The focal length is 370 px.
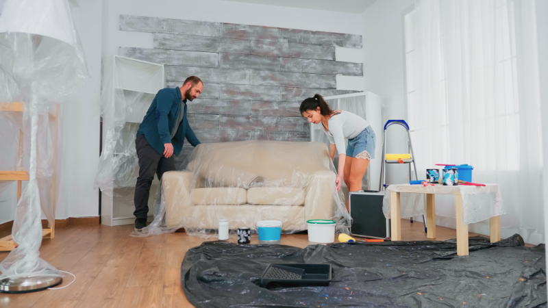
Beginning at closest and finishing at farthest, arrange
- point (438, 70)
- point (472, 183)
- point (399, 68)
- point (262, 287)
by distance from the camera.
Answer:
1. point (262, 287)
2. point (472, 183)
3. point (438, 70)
4. point (399, 68)

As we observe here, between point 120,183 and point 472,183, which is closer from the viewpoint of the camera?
point 472,183

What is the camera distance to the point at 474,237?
7.88 ft

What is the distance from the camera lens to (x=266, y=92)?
404 centimetres

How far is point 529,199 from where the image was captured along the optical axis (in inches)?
90.4

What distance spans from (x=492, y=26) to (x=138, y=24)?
3.12 m

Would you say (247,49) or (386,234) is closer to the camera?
(386,234)

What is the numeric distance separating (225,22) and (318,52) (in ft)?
3.58

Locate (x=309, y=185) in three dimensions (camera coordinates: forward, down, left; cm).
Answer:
(281, 24, -27)

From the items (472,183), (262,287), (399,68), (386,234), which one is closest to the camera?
(262,287)

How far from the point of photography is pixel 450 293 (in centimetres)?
130

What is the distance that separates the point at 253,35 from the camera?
13.2 ft

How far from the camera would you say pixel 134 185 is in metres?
3.26

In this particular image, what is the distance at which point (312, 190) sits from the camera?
279 centimetres

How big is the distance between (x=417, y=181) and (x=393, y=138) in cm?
152

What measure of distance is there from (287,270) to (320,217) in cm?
128

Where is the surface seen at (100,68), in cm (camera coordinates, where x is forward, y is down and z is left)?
(335, -78, 157)

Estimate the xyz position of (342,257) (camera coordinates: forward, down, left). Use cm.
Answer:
(191, 53, -35)

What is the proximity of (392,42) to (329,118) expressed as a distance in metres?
1.51

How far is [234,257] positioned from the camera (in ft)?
6.20

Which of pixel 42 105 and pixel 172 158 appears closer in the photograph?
pixel 42 105

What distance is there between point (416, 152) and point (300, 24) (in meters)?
1.96

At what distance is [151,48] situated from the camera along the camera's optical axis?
375 cm
